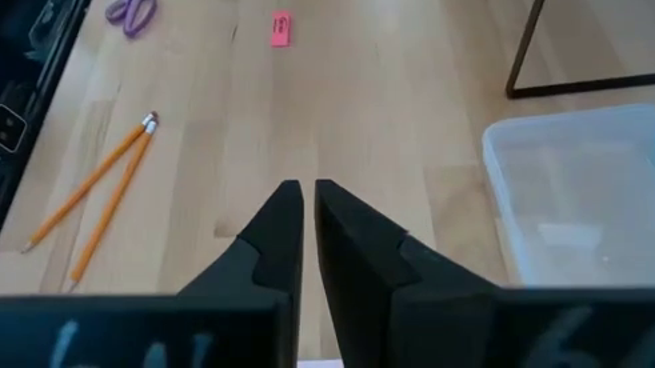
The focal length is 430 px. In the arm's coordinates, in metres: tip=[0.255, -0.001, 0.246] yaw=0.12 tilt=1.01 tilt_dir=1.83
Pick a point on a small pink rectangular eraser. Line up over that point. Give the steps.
Small pink rectangular eraser: at (279, 40)
Going straight down, the gripper lands at: (363, 358)
Error right in the image ≈ -0.055 m
Error up in the image ≈ 0.328 m
Image right, in the arm's axes = (cos(yaw), sin(yaw)) = (cos(0.12), sin(0.12)) = (0.993, 0.120)
Image up, in the arm's axes = (-sin(yaw), cos(yaw)) = (-0.120, 0.993)
Move = error right × image right + error up × image up = -0.055 × (0.993, 0.120) + 0.328 × (-0.120, 0.993) = (-0.094, 0.319) m
New position = tip + move = (0.255, -0.001) + (-0.094, 0.319) = (0.161, 0.318) m
Distance to move = √((-0.094)² + 0.319²) = 0.333 m
Lined up before the move (within 0.02 m)? 0.333 ≥ 0.02, so no
